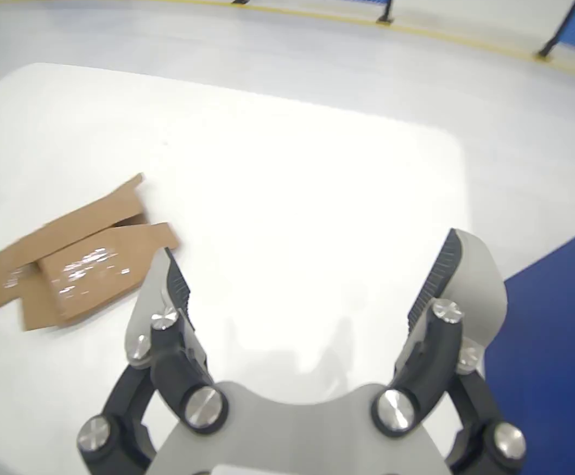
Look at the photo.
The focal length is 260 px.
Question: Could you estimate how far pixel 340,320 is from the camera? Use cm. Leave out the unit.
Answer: 27.7

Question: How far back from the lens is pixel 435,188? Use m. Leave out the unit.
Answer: 0.376

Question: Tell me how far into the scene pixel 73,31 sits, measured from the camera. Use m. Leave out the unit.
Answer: 2.129

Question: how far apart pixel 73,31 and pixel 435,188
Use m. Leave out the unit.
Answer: 3.236

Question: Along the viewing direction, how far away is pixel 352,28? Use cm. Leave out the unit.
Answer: 218.4

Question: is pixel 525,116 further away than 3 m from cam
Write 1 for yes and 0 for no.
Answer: 0

